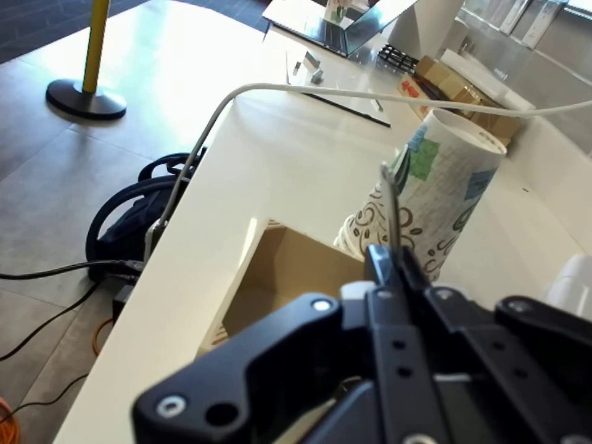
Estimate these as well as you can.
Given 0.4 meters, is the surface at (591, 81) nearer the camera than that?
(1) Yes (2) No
2
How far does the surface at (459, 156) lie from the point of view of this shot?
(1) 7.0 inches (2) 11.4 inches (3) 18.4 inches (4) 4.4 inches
2
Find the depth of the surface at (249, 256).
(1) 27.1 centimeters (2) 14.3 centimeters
1
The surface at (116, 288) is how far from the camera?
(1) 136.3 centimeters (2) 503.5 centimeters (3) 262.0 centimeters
1
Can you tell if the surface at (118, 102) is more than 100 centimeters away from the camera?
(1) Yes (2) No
1
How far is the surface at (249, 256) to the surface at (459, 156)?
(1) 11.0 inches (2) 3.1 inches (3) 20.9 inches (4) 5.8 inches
4
